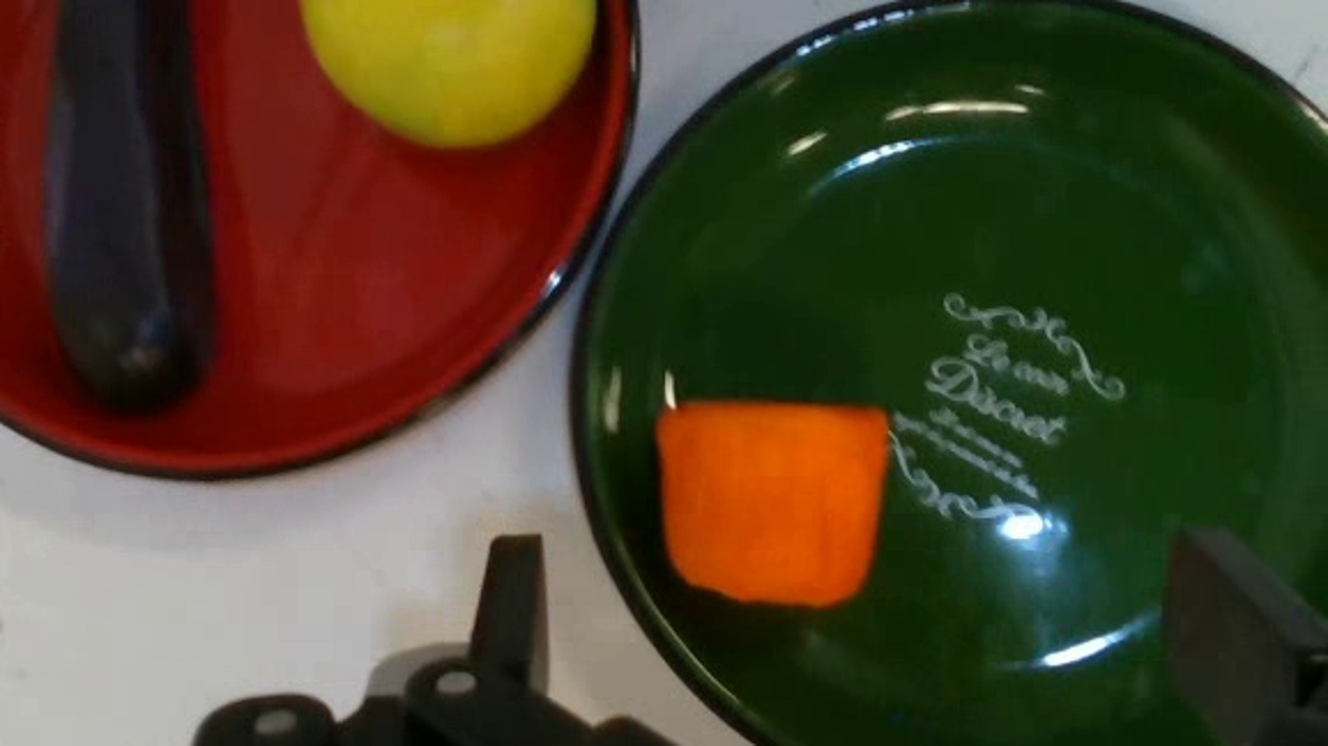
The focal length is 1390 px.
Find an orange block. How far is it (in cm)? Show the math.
Location: (774, 503)
Endpoints: (662, 498), (880, 510)
Size in pixels = √((880 − 662)² + (510 − 498)²) = 218 px
True size ≈ 5.6 cm
Depth = focal length × true size / size in pixels = 1390 × 5.6 / 218 = 35.7 cm
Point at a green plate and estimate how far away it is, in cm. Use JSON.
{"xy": [1145, 238], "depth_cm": 40.1}
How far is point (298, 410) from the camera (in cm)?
42.5
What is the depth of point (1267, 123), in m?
0.385
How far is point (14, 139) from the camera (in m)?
0.463
